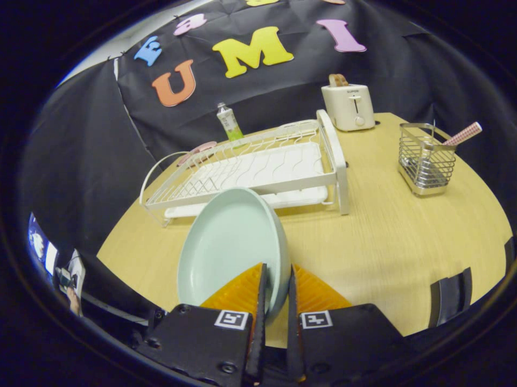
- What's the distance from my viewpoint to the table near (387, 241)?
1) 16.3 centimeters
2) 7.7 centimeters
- 1)
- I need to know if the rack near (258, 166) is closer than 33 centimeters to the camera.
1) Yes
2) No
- 2)
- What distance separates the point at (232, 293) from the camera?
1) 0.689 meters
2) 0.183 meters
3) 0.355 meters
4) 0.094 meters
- 4)
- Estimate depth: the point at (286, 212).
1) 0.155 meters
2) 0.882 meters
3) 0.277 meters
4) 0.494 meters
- 3)
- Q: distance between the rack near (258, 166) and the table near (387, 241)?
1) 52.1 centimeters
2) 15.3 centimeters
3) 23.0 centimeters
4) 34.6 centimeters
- 4)
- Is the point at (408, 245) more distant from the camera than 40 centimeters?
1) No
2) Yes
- 1)
